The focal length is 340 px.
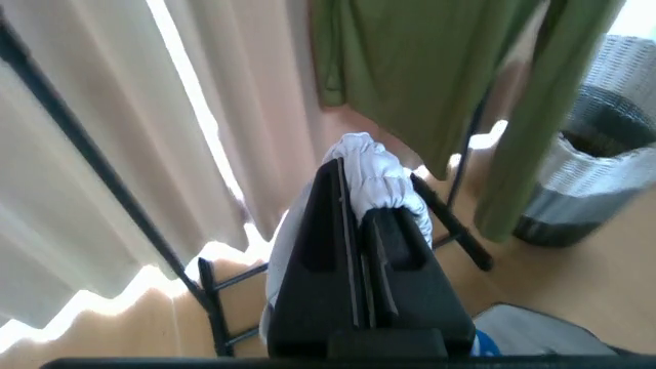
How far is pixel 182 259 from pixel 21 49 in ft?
2.325

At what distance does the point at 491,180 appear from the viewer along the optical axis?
575 mm

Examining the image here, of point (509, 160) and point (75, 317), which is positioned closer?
point (509, 160)

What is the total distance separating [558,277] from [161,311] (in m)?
1.081

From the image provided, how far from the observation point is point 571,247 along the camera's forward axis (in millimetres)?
938

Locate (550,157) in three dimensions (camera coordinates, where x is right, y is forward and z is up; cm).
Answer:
(45.3, 66.4, 5.5)

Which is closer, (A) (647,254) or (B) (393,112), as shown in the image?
(B) (393,112)

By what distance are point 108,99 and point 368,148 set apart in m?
0.652

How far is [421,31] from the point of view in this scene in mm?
517

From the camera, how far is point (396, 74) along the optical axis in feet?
1.983

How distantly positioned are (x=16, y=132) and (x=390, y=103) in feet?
2.224

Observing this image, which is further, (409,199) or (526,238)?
(526,238)

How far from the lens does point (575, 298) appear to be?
2.780 feet

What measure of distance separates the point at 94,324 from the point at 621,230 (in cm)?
151.0

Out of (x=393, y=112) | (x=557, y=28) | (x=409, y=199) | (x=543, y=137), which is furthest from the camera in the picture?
(x=393, y=112)

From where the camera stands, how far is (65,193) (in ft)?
2.308

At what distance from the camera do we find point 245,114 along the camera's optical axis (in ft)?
2.416

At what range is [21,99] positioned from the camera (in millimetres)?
567

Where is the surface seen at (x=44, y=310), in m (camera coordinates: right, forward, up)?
(-0.741, 0.892, -0.333)

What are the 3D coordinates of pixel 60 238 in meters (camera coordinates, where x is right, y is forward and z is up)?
(-0.571, 0.730, -0.116)

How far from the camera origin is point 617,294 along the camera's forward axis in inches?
33.30

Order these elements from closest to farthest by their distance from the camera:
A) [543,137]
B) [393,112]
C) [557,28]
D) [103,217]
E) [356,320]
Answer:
[356,320], [557,28], [543,137], [393,112], [103,217]

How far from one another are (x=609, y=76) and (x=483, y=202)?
2.174ft
